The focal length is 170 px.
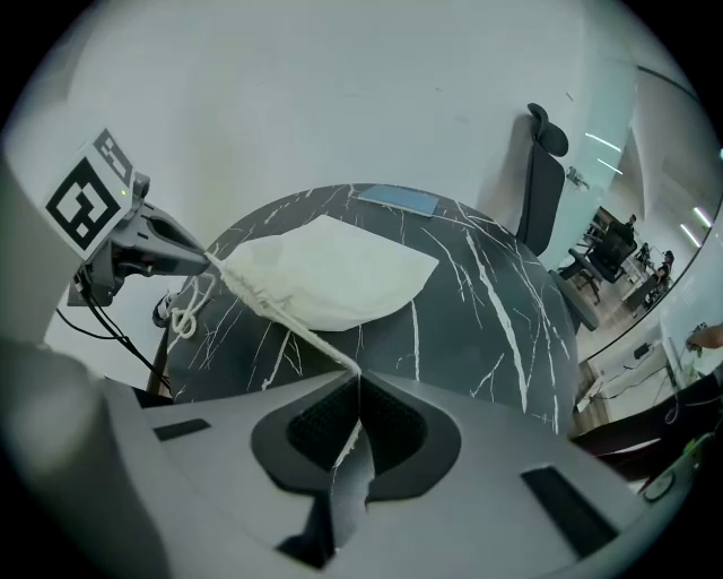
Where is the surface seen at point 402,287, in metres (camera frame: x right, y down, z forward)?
(0.060, -0.001, 0.236)

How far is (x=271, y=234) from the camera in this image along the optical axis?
1.081ft

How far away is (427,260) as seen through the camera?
280 mm

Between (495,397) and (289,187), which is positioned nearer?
(495,397)

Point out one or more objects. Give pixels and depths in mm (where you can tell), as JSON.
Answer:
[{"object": "black office chair", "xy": [545, 170]}, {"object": "bag", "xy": [333, 275], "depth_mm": 244}]

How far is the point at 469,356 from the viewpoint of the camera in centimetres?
17.2

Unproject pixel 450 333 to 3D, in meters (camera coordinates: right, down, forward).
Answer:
(0.111, 0.055, 0.193)

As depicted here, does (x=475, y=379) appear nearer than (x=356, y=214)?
Yes

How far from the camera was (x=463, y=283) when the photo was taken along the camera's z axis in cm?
24.9

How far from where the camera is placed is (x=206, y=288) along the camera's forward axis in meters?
0.228

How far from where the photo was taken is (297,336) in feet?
0.613

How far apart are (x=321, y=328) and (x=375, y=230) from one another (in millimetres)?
238

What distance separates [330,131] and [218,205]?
484 mm

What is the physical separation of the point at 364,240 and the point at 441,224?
0.212 meters

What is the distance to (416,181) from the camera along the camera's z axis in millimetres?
581

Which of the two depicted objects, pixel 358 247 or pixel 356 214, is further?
pixel 356 214

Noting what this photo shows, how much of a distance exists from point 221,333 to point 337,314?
15.6 centimetres

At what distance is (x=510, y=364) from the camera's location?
161mm
